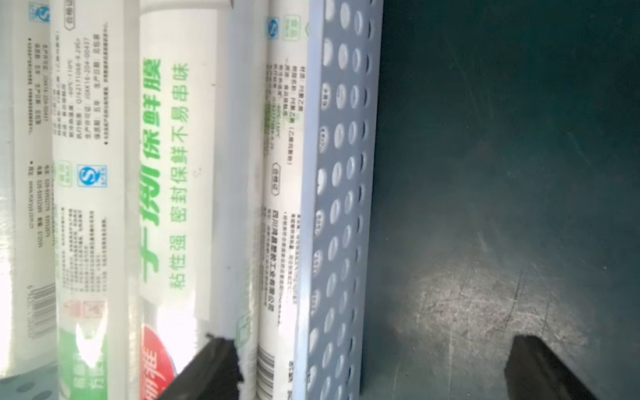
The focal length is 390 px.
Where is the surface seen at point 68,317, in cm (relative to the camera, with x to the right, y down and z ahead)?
(-10.8, 4.6, 19.1)

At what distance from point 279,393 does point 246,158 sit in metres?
0.106

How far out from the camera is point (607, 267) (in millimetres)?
167

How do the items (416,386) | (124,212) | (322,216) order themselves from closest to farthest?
(322,216), (124,212), (416,386)

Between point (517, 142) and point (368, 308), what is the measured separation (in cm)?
11.5

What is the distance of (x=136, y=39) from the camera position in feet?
0.521

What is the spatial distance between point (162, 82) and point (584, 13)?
0.573 feet

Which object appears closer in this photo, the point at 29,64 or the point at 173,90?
the point at 173,90

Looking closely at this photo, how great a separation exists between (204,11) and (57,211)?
0.105 m

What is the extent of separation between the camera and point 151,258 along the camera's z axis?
0.537 ft

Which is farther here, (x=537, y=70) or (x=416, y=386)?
(x=416, y=386)

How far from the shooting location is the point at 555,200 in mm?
171

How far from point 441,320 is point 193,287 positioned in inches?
4.83

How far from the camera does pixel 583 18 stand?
151 millimetres

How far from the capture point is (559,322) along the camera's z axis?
18.0cm

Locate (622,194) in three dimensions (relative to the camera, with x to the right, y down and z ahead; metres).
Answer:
(0.131, -0.002, 0.158)

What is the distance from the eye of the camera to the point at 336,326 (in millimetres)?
179

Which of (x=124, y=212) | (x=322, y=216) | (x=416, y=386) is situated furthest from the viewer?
(x=416, y=386)

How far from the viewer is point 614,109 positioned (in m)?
0.153

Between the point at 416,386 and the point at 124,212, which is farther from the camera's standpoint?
the point at 416,386

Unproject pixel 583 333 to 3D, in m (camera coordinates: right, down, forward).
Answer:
(0.120, 0.056, 0.177)

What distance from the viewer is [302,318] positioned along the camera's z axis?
0.144m

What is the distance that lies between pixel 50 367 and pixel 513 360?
272 millimetres
